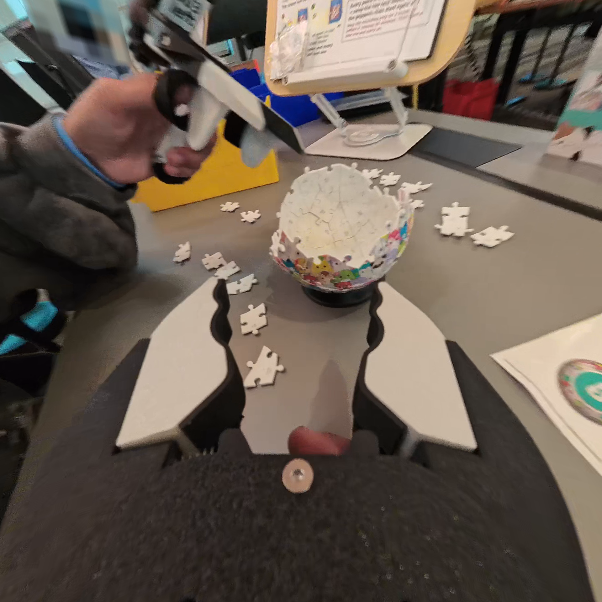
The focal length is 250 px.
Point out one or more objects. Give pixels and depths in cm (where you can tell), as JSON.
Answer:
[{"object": "black stand", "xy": [339, 296]}, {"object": "grey worktop", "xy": [456, 293], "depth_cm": 23.7}, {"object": "half-built puzzle ball", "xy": [342, 234], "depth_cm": 25.5}]

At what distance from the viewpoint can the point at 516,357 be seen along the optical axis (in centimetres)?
18.8

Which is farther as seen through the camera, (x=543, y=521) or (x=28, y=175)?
(x=28, y=175)

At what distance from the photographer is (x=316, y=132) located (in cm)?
64.7

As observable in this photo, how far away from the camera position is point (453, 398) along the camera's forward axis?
0.069m

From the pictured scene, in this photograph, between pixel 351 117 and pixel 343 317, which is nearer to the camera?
pixel 343 317

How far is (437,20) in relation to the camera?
0.318 m

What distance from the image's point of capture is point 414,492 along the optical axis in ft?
0.155

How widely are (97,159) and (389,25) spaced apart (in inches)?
16.30

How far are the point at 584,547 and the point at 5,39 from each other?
229.98 inches

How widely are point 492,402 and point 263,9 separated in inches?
160.97

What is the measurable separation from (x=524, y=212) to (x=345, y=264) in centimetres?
26.1

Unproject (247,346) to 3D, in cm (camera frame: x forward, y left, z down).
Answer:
(24.3, 5.2, 4.4)

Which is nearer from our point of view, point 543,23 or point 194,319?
point 194,319

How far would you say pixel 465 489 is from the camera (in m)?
0.051

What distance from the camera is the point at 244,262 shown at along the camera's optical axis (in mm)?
336

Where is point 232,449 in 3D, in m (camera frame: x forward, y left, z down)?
(0.056, 0.015, 0.033)

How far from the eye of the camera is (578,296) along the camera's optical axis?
0.690ft
